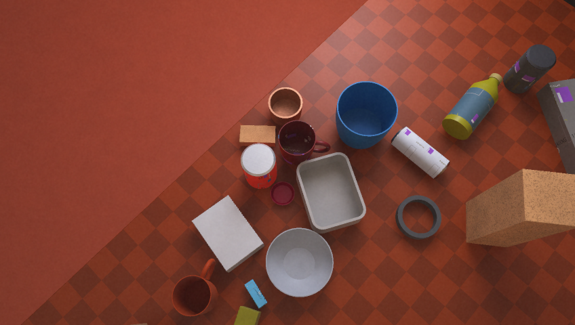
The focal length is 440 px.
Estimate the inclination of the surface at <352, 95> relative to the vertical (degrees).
5 deg
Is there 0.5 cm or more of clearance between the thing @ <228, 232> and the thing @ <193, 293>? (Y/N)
Y
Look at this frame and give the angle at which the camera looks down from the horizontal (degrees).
72 deg
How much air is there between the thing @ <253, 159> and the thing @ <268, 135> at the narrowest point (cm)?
3.2 cm
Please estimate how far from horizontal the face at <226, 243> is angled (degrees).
0 deg
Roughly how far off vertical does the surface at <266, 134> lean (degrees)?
90 deg
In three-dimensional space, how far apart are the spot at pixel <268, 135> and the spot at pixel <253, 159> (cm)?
12.6 cm
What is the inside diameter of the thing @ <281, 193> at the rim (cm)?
5.2 cm
